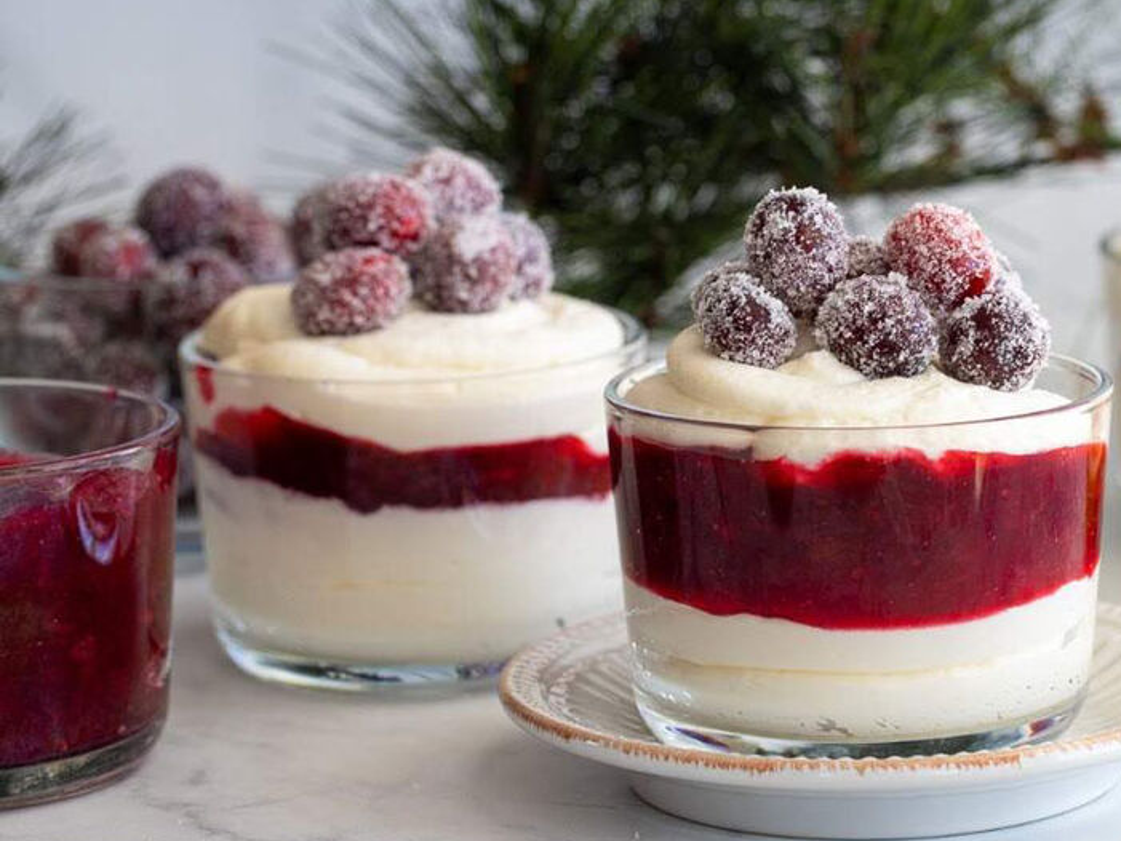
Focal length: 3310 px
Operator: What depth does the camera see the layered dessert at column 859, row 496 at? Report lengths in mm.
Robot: 567
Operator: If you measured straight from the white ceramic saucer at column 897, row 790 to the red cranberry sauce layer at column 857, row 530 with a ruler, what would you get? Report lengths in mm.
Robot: 45
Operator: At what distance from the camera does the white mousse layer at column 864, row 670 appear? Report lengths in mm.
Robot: 572
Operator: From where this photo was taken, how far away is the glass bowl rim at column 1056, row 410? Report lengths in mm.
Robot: 579
